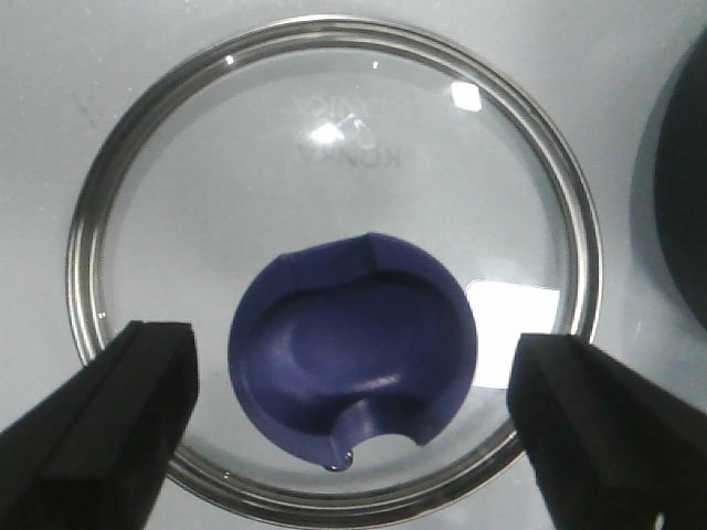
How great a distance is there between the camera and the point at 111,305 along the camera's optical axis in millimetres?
184

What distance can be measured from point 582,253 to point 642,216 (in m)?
0.03

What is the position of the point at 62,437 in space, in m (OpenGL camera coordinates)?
(-0.038, -0.026, -0.072)

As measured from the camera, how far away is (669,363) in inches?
8.00

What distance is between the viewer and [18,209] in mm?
176

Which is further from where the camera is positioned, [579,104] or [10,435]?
[579,104]

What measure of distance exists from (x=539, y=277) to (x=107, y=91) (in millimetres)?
157

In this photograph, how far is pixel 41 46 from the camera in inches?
6.61

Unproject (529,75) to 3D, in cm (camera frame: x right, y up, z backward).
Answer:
(5.8, 5.5, -18.0)

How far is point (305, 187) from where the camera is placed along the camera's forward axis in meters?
0.18

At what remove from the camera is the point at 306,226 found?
0.603 ft

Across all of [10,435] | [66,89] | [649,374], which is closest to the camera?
[10,435]

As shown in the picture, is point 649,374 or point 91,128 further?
point 649,374

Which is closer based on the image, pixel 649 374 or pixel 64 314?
pixel 64 314

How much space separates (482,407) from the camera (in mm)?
202

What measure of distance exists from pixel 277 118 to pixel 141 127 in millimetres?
42

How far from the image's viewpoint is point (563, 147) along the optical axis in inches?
7.20

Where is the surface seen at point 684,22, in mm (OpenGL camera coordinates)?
(109, 72, -181)

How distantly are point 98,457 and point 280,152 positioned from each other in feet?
0.41

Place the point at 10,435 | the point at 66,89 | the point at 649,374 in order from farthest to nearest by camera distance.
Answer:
the point at 649,374 → the point at 66,89 → the point at 10,435

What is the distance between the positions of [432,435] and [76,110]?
0.471 ft

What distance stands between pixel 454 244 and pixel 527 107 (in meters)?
0.05

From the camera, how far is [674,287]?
0.649ft
